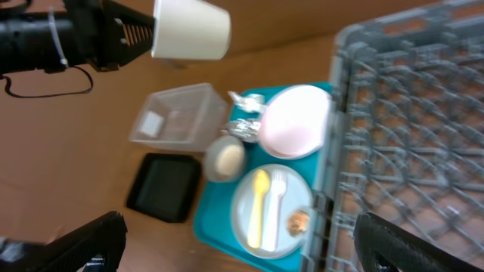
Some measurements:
- As the wrist camera sees it, which direction, left or right, brings the gripper toward contact with the white cup?
- Left.
- Relative to the gripper, which way, right or left in the camera view, is the white cup's sideways misalignment?
- Left.
